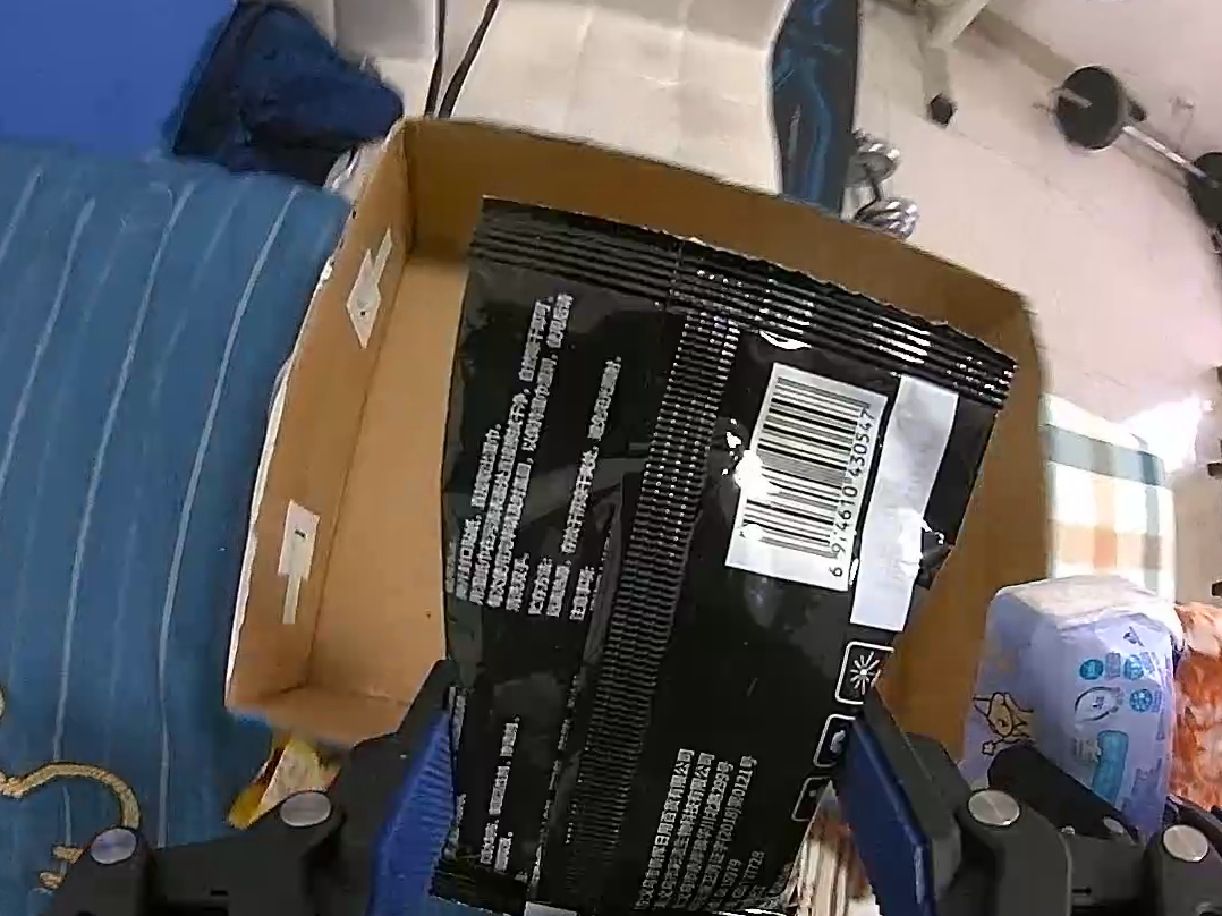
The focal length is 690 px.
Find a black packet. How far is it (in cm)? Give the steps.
Position in the image: (668, 666)
Edge pixels: (445, 535), (886, 655)
Apparent size = sqrt((886 - 445)**2 + (655 - 535)**2) = 457 px
True size ~ 6.7 cm
Distance from the camera = focal length * true size / apparent size = 690 * 6.7 / 457 = 10.1 cm
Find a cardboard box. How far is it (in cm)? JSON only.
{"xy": [340, 629], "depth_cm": 30.8}
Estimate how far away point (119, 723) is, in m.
0.266
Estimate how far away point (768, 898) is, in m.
0.104
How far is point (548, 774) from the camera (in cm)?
10.1
